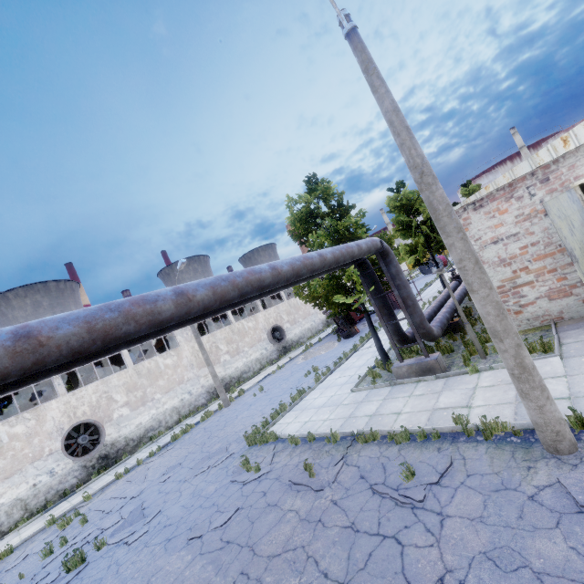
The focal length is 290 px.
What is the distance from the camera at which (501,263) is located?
10523 mm

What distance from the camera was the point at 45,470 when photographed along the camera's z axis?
53.9ft

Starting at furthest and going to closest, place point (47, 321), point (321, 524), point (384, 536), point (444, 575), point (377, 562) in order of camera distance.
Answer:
1. point (321, 524)
2. point (384, 536)
3. point (377, 562)
4. point (444, 575)
5. point (47, 321)

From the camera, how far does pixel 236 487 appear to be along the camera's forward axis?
8.95m

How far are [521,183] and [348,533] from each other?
1123 cm

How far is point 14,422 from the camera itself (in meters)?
16.3

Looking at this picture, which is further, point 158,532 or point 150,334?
point 158,532

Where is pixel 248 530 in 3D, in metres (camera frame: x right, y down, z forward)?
(-1.01, 5.55, 6.80)

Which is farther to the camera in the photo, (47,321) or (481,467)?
(481,467)

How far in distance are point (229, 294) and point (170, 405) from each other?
20516 millimetres

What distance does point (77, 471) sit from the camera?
17.3 meters

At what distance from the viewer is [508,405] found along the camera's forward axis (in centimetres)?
691

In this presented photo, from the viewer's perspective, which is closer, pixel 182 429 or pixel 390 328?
pixel 390 328

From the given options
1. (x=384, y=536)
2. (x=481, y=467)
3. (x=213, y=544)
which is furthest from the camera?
(x=213, y=544)

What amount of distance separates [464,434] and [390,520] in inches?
105

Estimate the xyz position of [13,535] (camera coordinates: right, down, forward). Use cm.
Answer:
(-1354, 1182, 1419)

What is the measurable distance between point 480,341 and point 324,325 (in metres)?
27.4

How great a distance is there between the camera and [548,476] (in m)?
4.75

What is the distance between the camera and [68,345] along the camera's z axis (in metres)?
3.40

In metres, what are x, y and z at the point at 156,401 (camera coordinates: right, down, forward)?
(-9.99, 8.04, 21.53)

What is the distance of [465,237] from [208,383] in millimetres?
23612

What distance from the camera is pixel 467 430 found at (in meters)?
6.47

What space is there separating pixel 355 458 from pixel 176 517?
5847 millimetres
